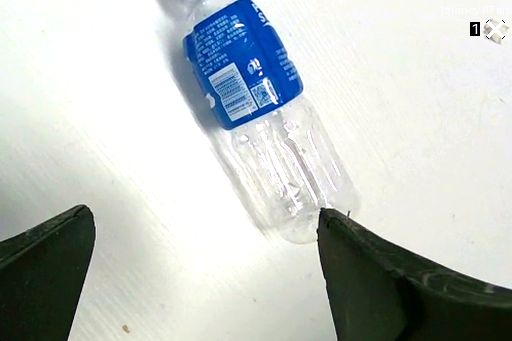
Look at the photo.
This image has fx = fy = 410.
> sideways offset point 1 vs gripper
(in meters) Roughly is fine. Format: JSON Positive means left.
{"left_m": -0.28}
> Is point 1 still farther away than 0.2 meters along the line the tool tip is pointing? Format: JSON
{"estimate": true}
